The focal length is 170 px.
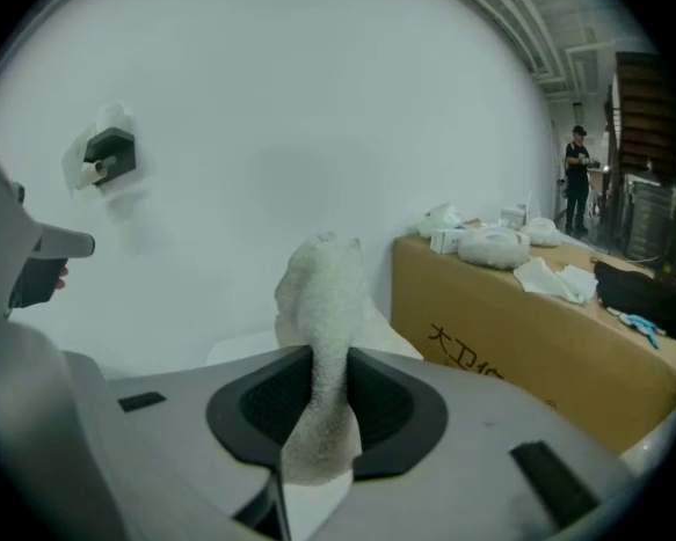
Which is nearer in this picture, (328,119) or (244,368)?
(244,368)

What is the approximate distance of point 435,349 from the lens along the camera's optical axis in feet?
1.589

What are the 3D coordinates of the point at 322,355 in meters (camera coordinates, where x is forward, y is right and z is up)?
(0.102, -0.009, -0.052)

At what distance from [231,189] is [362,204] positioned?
385 millimetres

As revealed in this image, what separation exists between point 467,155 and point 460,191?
18.9 cm

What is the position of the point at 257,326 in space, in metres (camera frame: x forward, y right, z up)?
(0.540, -0.266, -0.190)

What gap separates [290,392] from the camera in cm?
8.0

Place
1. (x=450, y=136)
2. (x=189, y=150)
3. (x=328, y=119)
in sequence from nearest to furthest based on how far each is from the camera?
(x=189, y=150) < (x=328, y=119) < (x=450, y=136)

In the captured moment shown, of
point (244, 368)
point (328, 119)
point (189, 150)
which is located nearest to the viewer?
point (244, 368)

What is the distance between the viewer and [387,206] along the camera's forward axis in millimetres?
557

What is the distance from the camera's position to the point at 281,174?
16.34 inches

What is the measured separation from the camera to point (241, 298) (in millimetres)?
491

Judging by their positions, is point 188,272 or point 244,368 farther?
point 188,272

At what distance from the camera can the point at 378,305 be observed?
68.7 cm

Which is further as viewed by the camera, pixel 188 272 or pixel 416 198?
pixel 416 198

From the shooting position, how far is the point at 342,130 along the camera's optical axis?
42.5 cm

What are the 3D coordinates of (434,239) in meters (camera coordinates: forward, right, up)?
(0.447, 0.268, 0.084)

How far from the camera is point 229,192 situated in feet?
1.260

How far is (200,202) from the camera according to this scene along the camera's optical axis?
0.363 meters

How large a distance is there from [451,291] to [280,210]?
0.500 metres

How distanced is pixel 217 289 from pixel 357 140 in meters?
0.622

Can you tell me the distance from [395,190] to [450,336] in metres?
0.483

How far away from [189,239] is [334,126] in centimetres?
52.6
